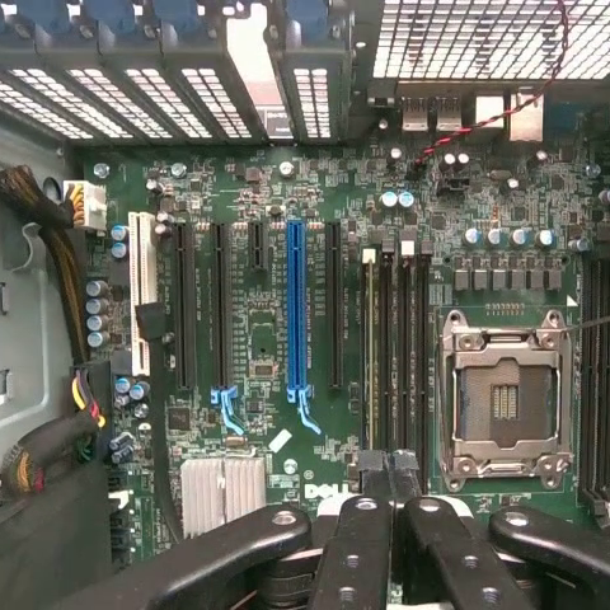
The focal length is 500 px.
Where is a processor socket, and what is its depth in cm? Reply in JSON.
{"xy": [506, 378], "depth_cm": 28.1}
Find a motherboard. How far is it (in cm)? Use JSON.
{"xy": [362, 298], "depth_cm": 27.8}
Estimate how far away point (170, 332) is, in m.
0.277
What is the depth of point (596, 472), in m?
0.287
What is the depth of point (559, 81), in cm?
24.2
